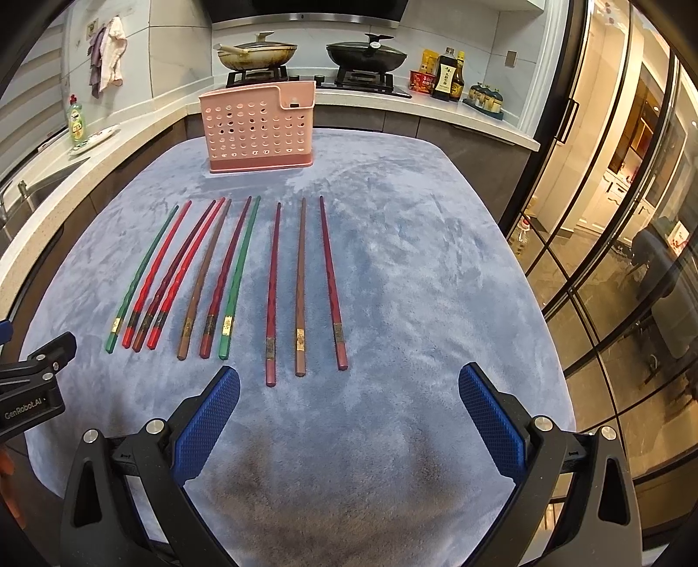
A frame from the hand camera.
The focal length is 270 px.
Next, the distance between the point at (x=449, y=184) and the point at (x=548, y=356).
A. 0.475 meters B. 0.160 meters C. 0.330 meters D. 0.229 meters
C
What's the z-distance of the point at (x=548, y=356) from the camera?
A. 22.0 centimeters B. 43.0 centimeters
A
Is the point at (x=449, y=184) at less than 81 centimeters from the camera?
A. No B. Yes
B
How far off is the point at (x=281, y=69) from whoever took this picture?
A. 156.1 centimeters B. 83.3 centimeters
B
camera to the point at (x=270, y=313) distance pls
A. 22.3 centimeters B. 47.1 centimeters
A
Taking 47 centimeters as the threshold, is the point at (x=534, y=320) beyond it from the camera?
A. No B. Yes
A
